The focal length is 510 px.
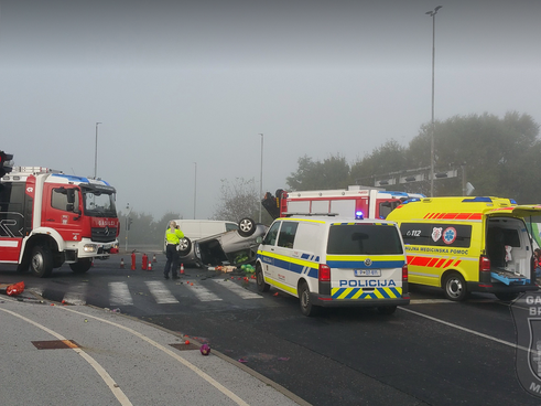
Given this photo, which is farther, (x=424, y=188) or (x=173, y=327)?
(x=424, y=188)

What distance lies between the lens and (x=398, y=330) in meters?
9.14

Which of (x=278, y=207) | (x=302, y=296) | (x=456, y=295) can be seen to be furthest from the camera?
(x=278, y=207)

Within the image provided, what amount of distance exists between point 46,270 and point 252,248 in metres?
6.91

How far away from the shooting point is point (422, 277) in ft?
42.7

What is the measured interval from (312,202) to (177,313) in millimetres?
12588

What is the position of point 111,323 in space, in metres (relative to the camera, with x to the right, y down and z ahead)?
(-2.82, 2.14, 8.90)

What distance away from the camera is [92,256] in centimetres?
1545

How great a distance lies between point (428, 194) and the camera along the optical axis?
48.3 metres

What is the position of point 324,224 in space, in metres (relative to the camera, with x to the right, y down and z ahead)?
(1.04, 0.42, 9.98)

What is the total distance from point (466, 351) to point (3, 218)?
13881 millimetres

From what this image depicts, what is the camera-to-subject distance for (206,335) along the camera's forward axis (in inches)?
334

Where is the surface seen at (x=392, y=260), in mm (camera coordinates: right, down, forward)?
(2322, 1103, 9875)

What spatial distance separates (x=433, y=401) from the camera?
5663 millimetres

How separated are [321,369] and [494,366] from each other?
2348mm

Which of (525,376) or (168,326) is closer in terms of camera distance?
(525,376)

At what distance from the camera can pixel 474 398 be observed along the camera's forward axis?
577 cm

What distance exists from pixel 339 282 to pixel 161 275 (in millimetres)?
9188

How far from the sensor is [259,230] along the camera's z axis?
737 inches

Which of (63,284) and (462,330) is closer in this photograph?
(462,330)

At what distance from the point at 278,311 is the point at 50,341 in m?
4.84

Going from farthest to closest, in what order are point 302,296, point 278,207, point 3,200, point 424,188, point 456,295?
point 424,188
point 278,207
point 3,200
point 456,295
point 302,296

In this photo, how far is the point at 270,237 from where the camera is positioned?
12655 mm
